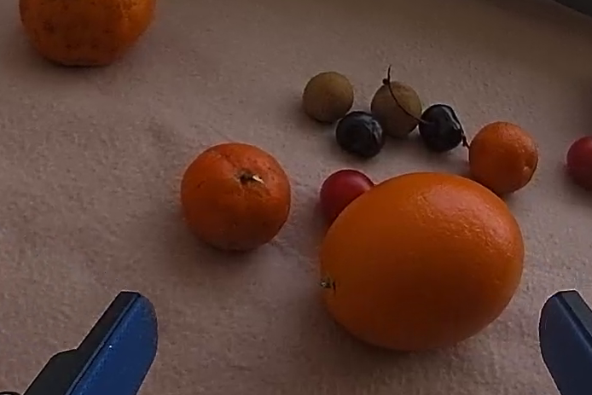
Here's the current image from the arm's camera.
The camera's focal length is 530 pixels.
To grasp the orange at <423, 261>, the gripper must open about 6.9 cm.
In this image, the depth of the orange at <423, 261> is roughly 15.7 cm.
